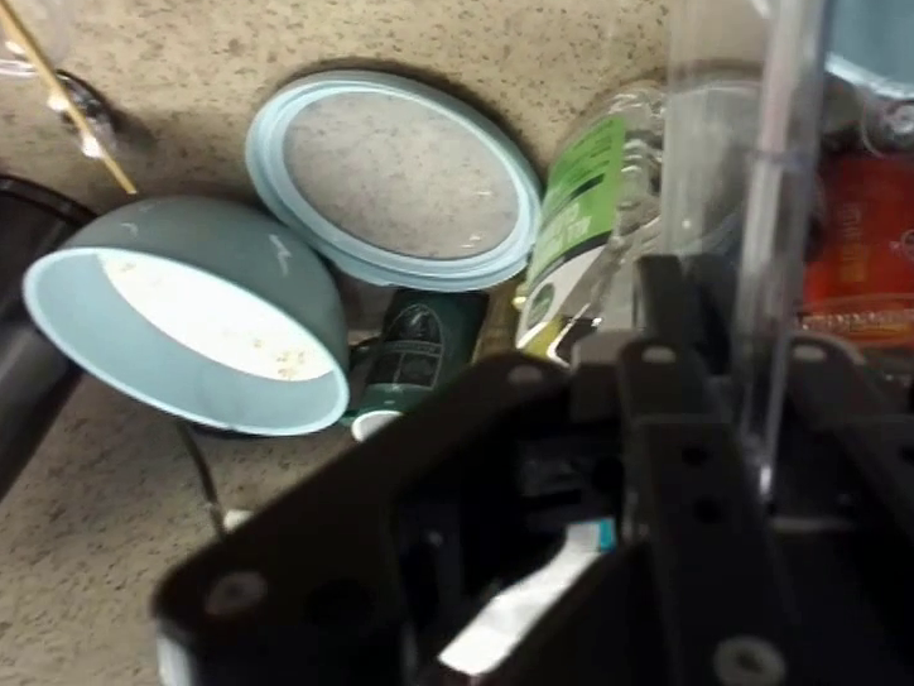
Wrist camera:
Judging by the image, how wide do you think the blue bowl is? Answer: 19.5 cm
